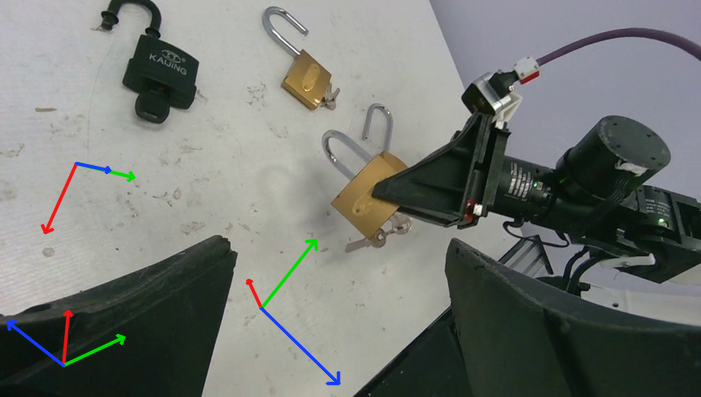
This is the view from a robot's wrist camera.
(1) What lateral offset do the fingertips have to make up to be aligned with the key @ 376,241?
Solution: right 0.03 metres
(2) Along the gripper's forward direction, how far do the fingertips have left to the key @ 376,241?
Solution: about 0.11 metres
